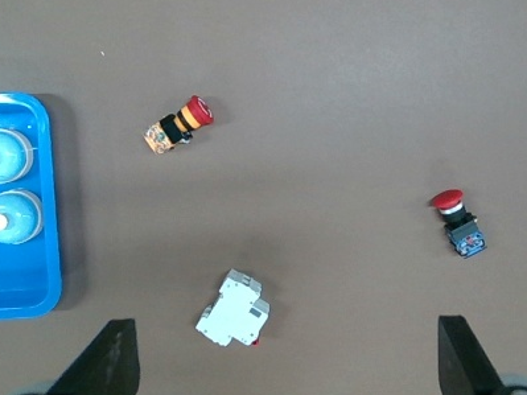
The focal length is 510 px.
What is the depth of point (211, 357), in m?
0.638
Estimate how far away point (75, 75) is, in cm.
61.0
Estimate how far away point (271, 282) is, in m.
0.635
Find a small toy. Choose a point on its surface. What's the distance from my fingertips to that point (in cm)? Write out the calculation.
Where the fingertips would meet: at (287, 326), depth ~ 16.4 cm
Small toy: at (464, 231), depth ~ 61.4 cm
Ahead = object depth - fingertip depth = 61.4 - 16.4 = 45.0 cm
Right of the fingertips ~ 18.3 cm
Down from the fingertips ~ 5.0 cm
Straight-line distance = sqrt(ahead**2 + right**2 + down**2) = sqrt(45.0**2 + 18.3**2 + 5.0**2) = 48.8 cm
